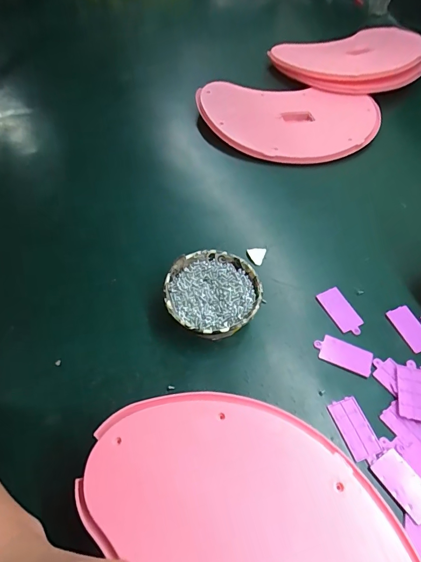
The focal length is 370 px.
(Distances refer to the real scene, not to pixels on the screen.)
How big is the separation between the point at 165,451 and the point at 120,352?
6.27 inches

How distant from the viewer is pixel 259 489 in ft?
0.986

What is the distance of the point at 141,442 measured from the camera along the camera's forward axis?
0.321 m

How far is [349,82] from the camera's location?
75.6 cm

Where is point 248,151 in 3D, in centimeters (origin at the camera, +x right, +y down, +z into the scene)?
(6.5, -21.9, 62.9)

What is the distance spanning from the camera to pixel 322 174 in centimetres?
63.3

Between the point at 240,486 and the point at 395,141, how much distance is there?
2.137 ft

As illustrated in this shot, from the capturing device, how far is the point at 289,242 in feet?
1.785

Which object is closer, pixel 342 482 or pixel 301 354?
pixel 342 482

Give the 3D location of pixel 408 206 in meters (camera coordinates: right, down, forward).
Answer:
(0.321, -0.120, 0.601)

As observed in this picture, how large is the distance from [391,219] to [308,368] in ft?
0.991

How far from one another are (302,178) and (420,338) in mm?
311

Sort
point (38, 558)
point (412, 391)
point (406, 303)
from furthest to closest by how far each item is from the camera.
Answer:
point (406, 303) > point (412, 391) > point (38, 558)

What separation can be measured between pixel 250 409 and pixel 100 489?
0.463 ft

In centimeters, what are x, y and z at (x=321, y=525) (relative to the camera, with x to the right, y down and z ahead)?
(8.5, 18.6, 28.3)

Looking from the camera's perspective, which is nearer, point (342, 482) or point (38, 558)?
point (38, 558)

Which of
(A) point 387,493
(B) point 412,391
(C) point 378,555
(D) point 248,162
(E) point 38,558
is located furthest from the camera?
(D) point 248,162

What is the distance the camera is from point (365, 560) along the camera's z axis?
268 millimetres

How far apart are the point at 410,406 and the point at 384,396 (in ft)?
0.088

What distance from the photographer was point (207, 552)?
0.913ft

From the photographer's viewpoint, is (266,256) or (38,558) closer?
(38,558)

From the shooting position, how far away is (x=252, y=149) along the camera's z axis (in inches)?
24.63

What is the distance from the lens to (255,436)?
1.054 ft
